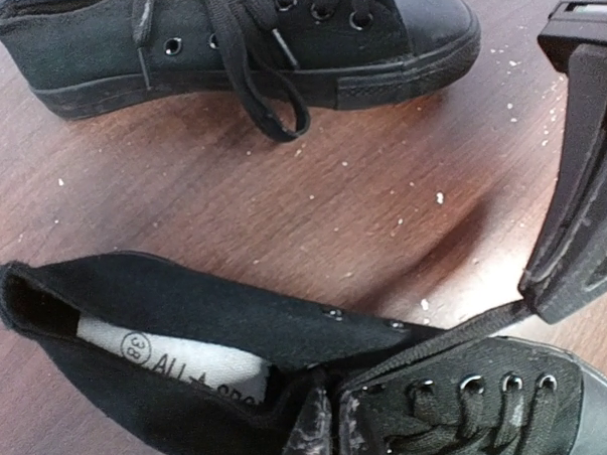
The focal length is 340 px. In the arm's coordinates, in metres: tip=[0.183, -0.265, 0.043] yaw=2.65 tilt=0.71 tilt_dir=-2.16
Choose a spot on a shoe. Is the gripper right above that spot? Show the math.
Shoe: at (329, 40)
Where the gripper would land: (325, 380)
Gap right in the image: about -0.002 m
Gap up in the image: about 0.134 m
Image right, in the arm's axes = (cos(yaw), sin(yaw)) = (cos(2.65), sin(2.65)) = (-0.882, 0.472)
Image up, in the arm's axes = (-sin(yaw), cos(yaw)) = (-0.472, -0.882)
Move = gap right * image right + gap up * image up = -0.002 * (-0.882, 0.472) + 0.134 * (-0.472, -0.882) = (-0.061, -0.119) m
Goal = tip + move = (0.183, -0.265) + (-0.061, -0.119) = (0.122, -0.384) m
Distance to move = sqrt((-0.061)^2 + (-0.119)^2) = 0.134 m
Lined up (within 0.02 m)? 0.134 >= 0.02, so no
